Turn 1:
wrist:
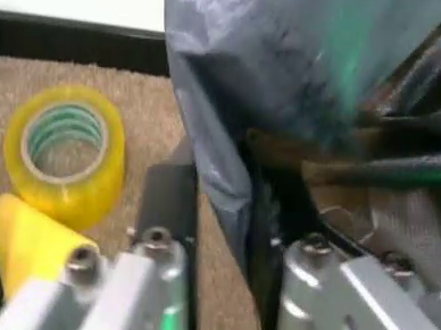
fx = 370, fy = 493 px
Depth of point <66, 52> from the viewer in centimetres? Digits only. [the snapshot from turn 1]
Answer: 46.7
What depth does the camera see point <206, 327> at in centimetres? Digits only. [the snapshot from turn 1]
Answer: 35.8
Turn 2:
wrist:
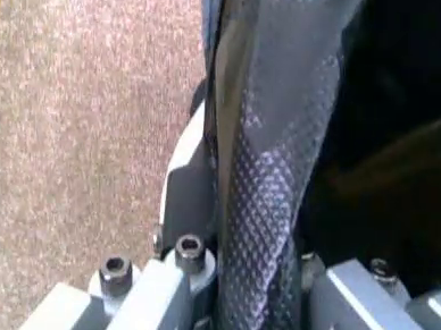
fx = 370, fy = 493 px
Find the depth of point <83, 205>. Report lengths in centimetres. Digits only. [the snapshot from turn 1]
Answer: 35.7
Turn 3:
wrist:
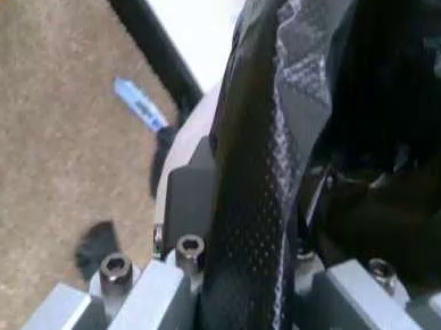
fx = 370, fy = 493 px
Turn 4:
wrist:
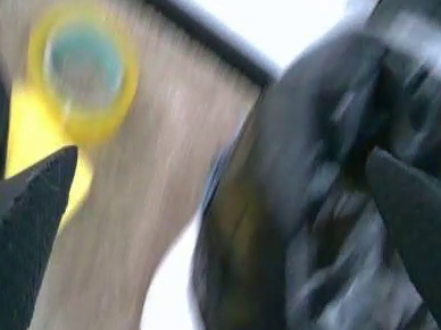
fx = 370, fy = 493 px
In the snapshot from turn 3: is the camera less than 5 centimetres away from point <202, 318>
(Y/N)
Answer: N
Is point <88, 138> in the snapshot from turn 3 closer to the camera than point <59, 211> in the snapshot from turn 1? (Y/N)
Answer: N
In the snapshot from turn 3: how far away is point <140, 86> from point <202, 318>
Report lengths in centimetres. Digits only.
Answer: 45.5
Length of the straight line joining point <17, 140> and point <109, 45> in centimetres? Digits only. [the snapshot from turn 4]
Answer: 13.8
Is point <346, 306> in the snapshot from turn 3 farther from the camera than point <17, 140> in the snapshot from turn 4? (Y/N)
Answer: N
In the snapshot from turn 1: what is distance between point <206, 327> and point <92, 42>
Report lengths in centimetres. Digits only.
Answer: 29.9
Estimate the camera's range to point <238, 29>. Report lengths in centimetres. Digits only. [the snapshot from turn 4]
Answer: 50.2
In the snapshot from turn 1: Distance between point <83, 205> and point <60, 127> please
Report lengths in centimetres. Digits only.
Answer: 9.0
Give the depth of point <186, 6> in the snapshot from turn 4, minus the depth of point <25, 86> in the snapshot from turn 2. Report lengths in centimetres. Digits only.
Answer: 15.4
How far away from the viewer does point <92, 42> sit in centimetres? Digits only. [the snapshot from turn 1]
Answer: 46.1
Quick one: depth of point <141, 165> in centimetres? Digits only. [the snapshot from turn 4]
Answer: 45.7
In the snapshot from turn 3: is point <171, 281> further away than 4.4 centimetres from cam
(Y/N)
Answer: Y
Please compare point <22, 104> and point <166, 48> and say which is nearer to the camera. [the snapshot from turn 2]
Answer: point <22, 104>
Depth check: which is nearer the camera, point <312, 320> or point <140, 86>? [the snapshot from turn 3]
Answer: point <312, 320>
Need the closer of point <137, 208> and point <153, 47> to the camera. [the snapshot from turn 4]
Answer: point <137, 208>
